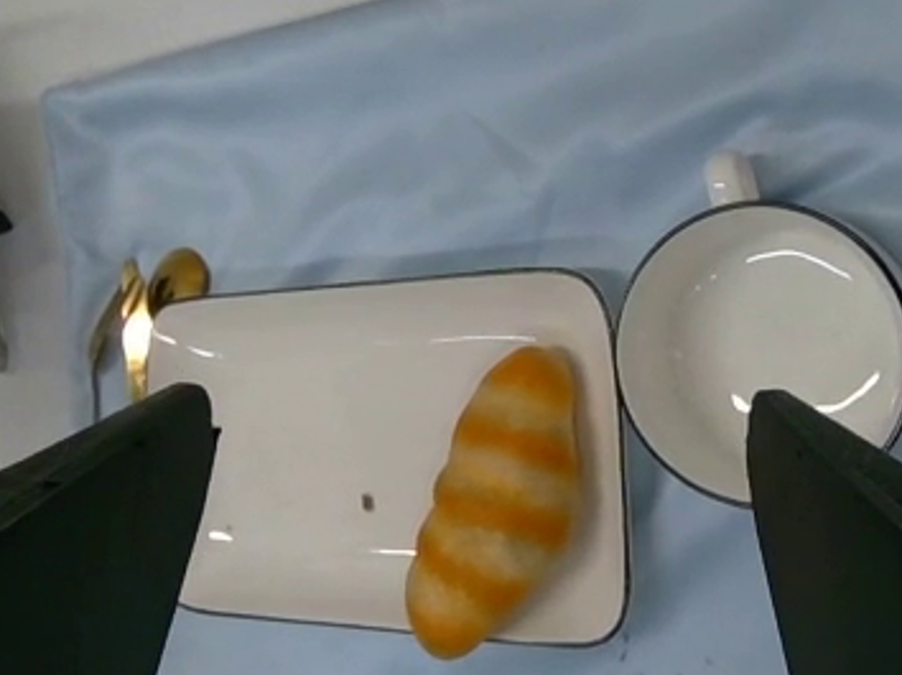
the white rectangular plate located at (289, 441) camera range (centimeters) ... 48.2
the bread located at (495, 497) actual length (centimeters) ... 13.0
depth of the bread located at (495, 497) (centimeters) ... 39.1
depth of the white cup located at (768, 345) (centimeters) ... 38.1
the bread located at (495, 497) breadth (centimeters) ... 5.9
